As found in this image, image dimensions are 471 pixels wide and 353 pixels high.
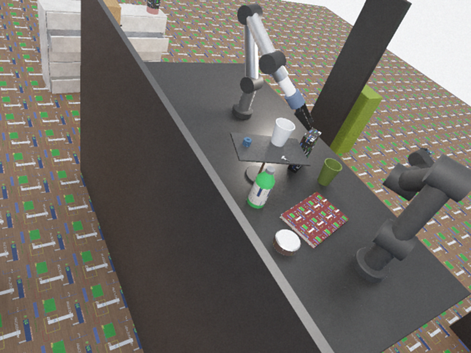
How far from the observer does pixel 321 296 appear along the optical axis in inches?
42.30

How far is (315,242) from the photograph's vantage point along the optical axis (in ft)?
3.960

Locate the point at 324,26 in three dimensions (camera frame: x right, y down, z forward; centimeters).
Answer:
(141.3, -236.6, 570.7)

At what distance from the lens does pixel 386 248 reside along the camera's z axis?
42.90 inches

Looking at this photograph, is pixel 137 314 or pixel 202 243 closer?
pixel 202 243

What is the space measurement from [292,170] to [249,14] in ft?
2.110

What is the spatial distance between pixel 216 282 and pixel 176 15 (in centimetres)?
415.2

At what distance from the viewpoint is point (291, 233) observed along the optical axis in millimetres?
1178

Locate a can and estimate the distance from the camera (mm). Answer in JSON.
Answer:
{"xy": [286, 243], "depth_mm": 1141}

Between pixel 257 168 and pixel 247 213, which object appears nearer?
pixel 247 213

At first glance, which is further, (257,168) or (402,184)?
(257,168)

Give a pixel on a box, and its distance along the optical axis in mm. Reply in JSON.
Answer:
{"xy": [306, 146], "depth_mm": 1394}

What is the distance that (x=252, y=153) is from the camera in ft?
4.125

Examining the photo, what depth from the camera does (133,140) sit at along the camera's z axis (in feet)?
3.845

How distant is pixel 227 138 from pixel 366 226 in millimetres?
654

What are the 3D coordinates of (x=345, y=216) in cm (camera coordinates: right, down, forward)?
(41.0, 15.0, 134.8)

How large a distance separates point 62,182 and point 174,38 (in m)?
2.351

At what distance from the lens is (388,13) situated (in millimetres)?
2188

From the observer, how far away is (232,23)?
15.237 ft
